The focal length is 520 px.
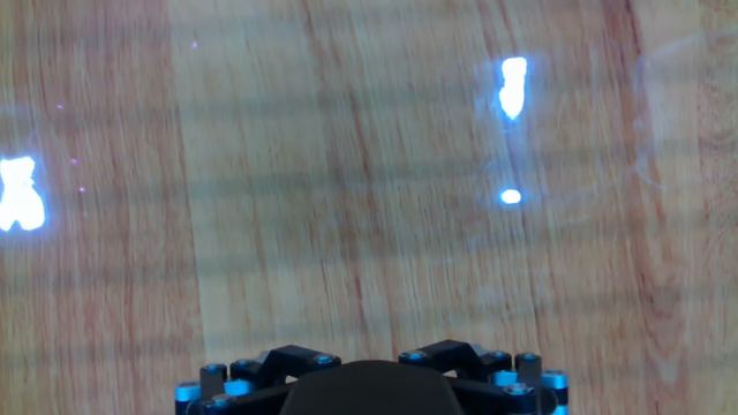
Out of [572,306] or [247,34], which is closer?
[247,34]

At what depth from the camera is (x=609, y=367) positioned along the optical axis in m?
0.291

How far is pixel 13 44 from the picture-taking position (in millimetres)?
261

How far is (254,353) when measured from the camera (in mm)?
279

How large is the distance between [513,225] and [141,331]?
206 mm

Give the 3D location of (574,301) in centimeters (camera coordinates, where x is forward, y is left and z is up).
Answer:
(28.7, -11.0, -4.8)

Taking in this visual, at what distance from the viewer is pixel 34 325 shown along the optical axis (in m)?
0.272

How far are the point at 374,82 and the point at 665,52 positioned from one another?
0.157 meters

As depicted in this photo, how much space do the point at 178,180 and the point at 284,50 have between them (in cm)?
8.7

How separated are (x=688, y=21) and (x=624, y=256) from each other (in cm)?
13.0

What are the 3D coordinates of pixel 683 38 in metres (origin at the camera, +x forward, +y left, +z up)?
(0.278, -0.165, 0.094)

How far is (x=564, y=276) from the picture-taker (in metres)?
0.286

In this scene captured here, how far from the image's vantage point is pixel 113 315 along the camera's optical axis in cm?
27.4

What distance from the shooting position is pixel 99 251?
0.890 feet

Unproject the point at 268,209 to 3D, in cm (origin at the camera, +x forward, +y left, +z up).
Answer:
(27.4, 5.6, 0.3)

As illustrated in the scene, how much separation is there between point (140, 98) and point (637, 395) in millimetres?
313

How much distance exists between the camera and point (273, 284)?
10.92 inches

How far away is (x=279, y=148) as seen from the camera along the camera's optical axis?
0.893 feet

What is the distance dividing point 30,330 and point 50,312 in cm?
1.4
